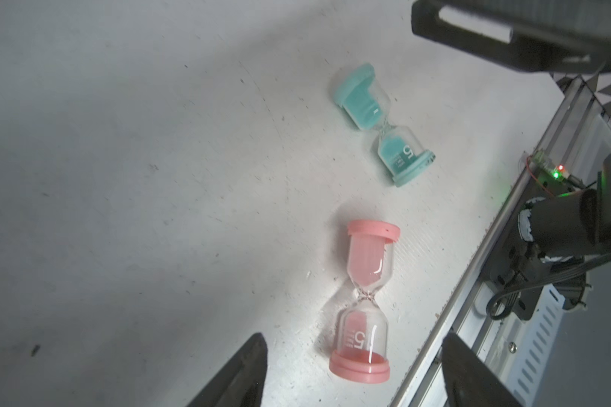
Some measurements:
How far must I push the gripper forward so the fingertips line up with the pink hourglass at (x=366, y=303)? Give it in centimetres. approx. 7.8 centimeters
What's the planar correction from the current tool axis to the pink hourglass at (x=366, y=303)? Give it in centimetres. right: 2.4 centimeters and down: 7.4 centimeters
